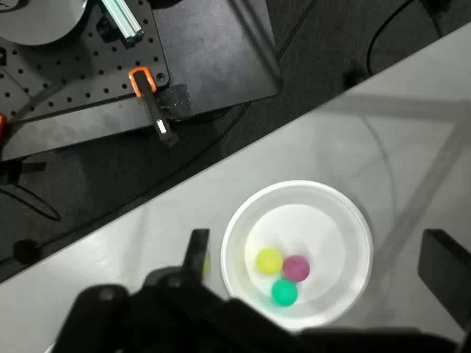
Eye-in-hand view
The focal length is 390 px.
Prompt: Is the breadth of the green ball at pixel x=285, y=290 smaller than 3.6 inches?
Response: yes

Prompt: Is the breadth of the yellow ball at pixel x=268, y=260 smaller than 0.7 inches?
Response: no

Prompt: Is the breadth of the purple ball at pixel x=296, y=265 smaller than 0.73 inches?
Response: no

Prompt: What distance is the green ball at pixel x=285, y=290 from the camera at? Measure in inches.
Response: 21.9 inches

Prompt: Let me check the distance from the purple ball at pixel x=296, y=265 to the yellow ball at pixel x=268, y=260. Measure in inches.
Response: 1.6 inches

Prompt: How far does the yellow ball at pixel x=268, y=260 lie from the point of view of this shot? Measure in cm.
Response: 55.3 centimeters

